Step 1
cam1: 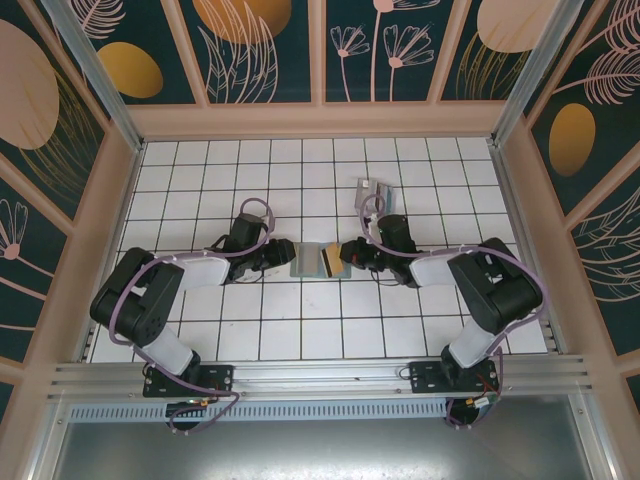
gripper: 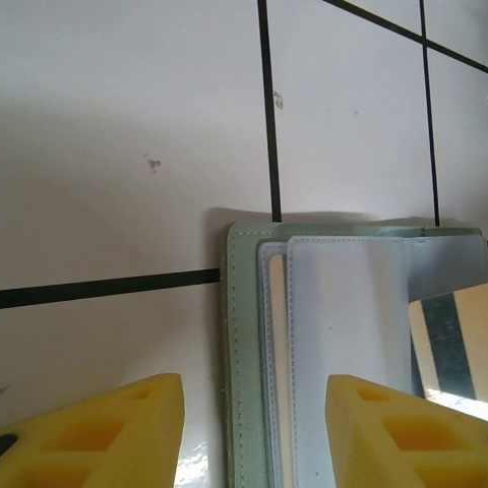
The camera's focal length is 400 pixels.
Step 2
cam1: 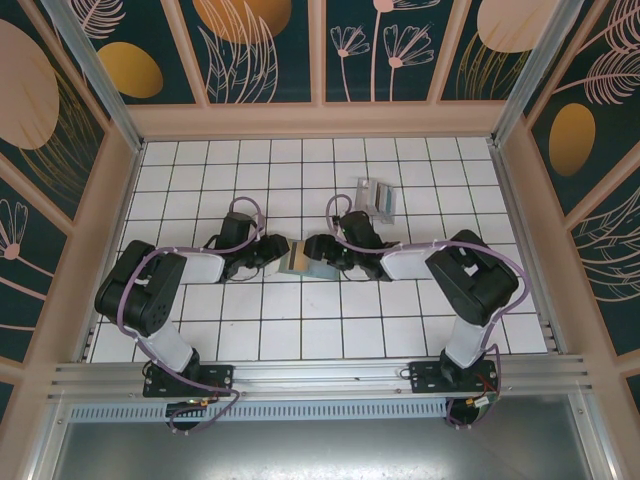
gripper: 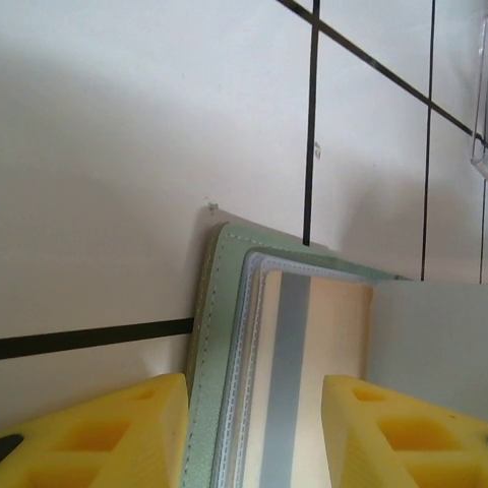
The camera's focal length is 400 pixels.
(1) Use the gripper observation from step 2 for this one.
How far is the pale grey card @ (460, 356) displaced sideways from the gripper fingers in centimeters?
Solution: 6.5 cm right.
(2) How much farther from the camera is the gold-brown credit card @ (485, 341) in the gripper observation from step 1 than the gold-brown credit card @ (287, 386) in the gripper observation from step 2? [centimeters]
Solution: 2.9 cm.
